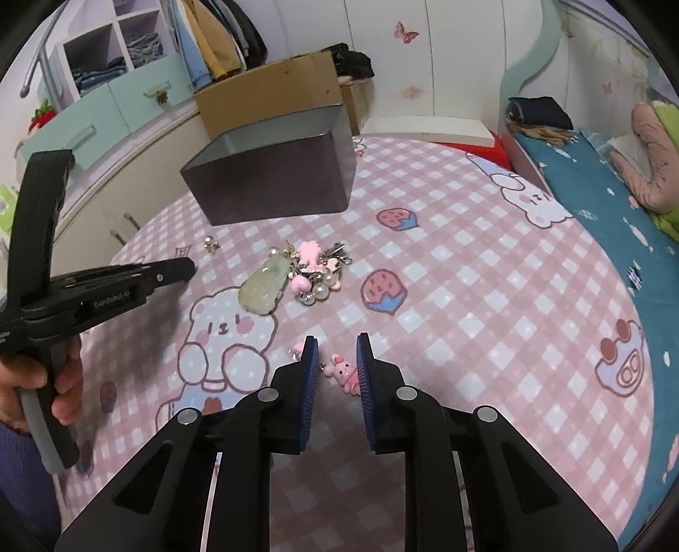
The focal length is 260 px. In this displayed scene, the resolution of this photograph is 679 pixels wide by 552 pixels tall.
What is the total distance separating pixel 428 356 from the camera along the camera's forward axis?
0.409 ft

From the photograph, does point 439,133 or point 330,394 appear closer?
point 330,394

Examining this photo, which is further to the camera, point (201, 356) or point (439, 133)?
point (439, 133)

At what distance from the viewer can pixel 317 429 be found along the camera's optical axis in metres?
0.113

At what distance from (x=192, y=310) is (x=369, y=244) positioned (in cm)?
14.2

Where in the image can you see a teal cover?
(594, 170)

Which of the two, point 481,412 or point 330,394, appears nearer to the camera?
point 481,412

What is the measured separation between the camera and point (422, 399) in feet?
0.231

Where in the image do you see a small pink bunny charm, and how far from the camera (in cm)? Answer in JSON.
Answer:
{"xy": [343, 371], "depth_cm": 12.9}

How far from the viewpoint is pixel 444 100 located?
1.086 meters

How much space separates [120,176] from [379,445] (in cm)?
89.0

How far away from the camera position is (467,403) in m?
0.105

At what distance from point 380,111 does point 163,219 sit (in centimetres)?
139.9

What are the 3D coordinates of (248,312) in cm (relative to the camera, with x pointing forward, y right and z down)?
(16.6, -5.7, 2.0)

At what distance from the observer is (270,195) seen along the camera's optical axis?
0.206m

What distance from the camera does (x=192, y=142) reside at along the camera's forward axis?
30.67 inches

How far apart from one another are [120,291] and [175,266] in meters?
0.075

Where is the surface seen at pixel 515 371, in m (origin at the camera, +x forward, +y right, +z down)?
(0.106, 0.093, 0.046)

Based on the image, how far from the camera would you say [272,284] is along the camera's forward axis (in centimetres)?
16.6
